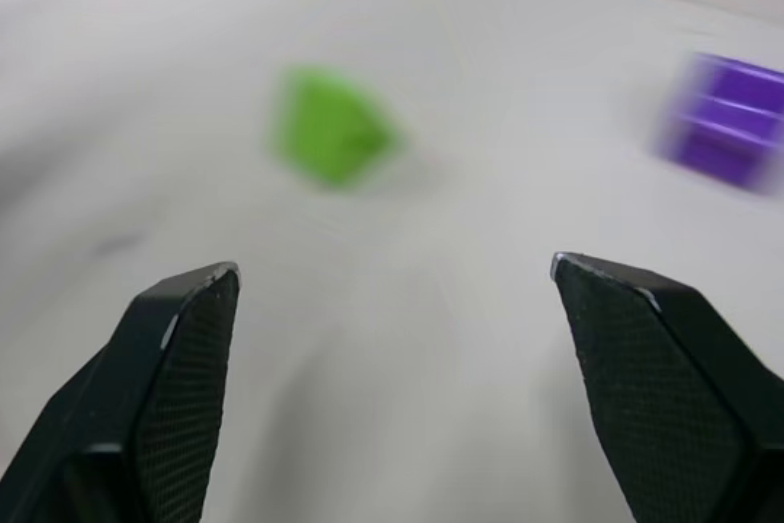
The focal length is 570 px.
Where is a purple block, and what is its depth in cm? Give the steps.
Pixel: (738, 115)
Edges: (713, 175), (756, 65)
Span in pixels = √((756 − 713)² + (175 − 65)²) = 118 px
Actual span ≈ 3.6 cm
Distance = focal length × actual span / span in pixels = 570 × 3.6 / 118 = 17.4 cm
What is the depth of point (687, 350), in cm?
6.5
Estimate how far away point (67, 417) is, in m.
0.060
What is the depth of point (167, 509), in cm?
6.5
